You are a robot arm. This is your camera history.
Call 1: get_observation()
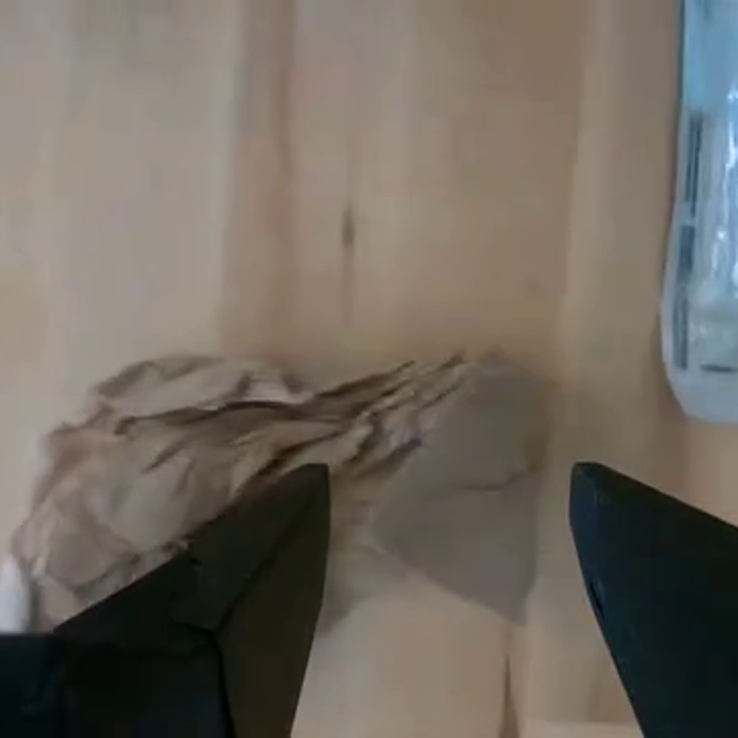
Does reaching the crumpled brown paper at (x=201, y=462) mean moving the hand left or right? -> left
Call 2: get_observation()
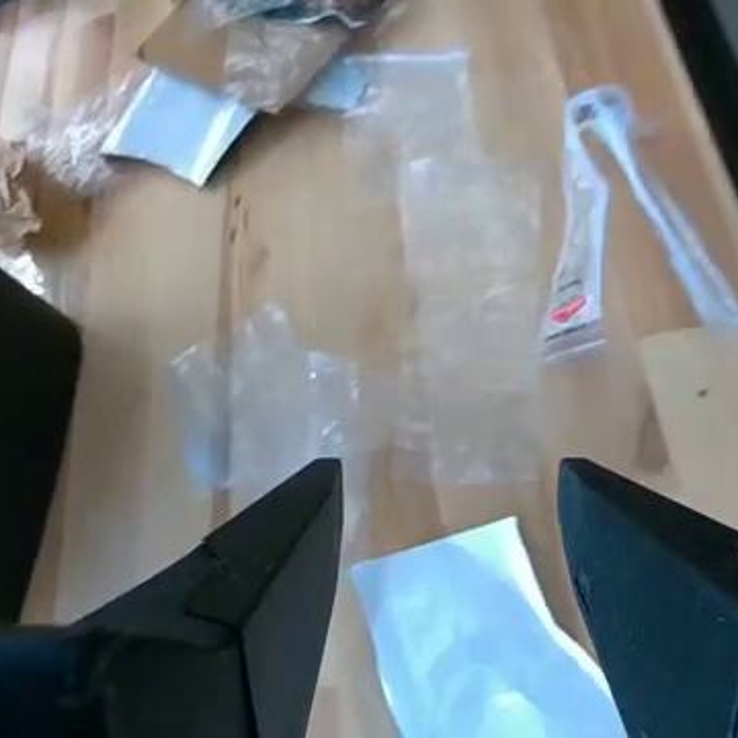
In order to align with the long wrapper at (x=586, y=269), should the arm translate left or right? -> right
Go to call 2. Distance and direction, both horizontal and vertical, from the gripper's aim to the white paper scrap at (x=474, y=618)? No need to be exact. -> right: 2 cm, down: 11 cm
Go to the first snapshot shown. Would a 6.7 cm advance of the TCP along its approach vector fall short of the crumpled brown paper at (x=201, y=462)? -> no
